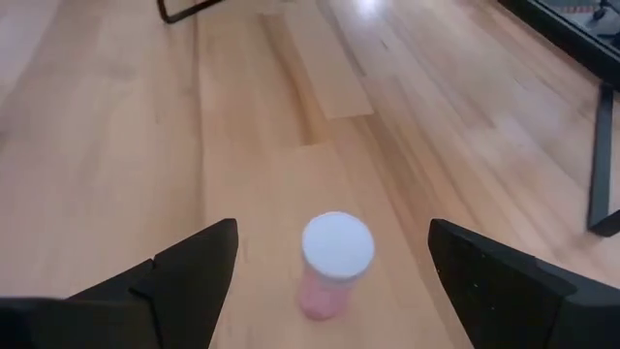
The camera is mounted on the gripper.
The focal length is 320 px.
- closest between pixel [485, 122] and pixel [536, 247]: Pixel [536, 247].
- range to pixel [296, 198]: 19.7 centimetres.
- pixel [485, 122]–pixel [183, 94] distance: 24.6 centimetres.
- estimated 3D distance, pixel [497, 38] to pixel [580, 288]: 37.3 centimetres.
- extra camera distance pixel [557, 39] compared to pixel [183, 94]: 9.5 centimetres.
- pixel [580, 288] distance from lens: 6.1 centimetres.
